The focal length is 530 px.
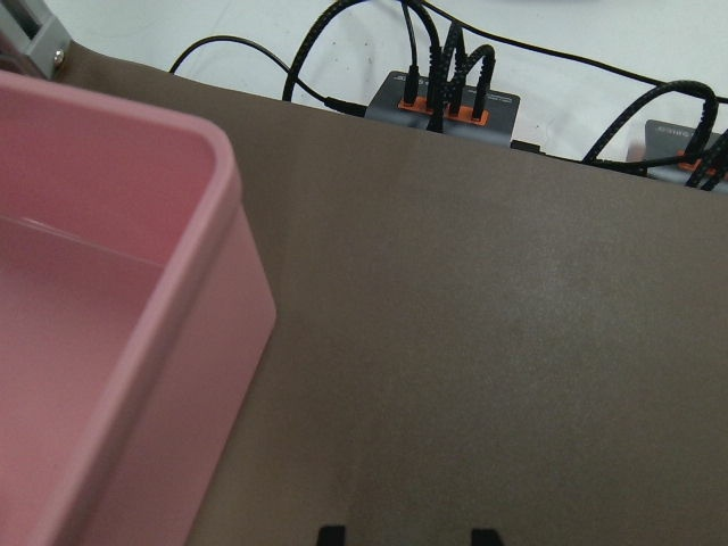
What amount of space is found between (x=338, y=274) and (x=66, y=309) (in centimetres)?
11.3

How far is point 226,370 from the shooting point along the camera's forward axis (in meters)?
0.165

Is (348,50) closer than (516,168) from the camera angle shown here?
No

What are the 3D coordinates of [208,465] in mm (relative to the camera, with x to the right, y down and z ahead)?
(-53, 66, 178)

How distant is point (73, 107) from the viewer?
0.132 meters

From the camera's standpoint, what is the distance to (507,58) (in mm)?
394

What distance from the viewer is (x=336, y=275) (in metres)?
0.217

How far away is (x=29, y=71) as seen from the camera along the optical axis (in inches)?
9.72

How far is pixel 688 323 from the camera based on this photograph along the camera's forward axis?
0.202 m

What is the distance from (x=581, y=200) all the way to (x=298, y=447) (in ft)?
0.505

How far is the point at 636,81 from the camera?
37.9 centimetres

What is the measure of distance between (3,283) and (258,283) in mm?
129

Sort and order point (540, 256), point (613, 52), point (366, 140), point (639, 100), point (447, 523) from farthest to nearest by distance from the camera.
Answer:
point (613, 52) → point (639, 100) → point (366, 140) → point (540, 256) → point (447, 523)

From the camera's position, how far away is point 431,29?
30.7cm

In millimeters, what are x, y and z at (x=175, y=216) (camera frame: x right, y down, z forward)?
(-62, -18, 172)

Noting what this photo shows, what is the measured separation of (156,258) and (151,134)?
3.77 inches

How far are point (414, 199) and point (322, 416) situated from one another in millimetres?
99

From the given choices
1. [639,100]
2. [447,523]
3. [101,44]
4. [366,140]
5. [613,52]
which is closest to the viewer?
[447,523]

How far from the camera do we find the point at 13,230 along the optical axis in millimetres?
232

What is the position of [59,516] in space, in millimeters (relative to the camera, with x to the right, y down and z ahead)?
(-55, 44, 94)

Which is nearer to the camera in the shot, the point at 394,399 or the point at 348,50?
the point at 394,399

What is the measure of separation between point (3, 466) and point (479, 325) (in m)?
0.185

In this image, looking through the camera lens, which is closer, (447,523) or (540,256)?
(447,523)
